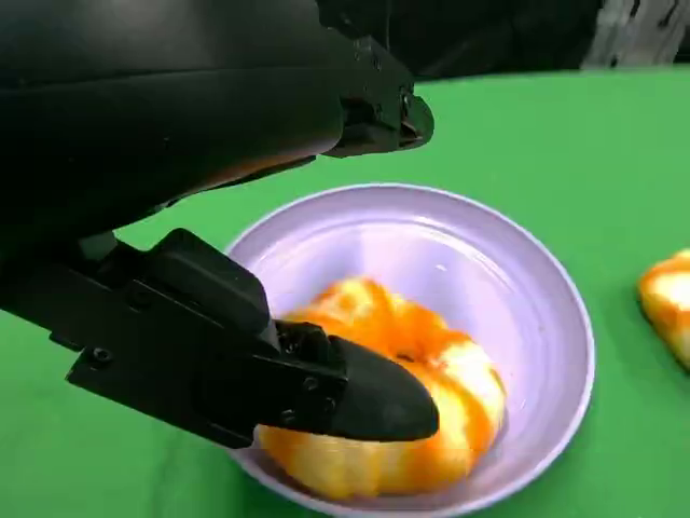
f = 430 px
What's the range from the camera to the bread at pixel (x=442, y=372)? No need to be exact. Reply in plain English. That's 0.18 m.
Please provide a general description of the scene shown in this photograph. A black robotic gripper extends from the left over a pale purple dish holding a rounded, bread-like item coloured orange and cream. The dish rests on a bright green surface, and a similarly coloured item is partly visible at the right edge. The background at the top is mostly dark.
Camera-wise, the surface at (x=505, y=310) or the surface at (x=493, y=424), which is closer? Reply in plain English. It's the surface at (x=493, y=424).
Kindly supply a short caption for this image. Robotic gripper above a bread-like item
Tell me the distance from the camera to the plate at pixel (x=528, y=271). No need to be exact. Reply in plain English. Its depth is about 0.25 m.
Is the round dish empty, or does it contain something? The dish contains a rounded item that resembles bread.
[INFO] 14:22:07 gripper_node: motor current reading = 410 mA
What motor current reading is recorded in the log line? The recorded motor current reading is 410 mA.
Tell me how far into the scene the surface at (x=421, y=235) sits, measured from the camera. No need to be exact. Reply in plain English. Depth: 0.29 m.
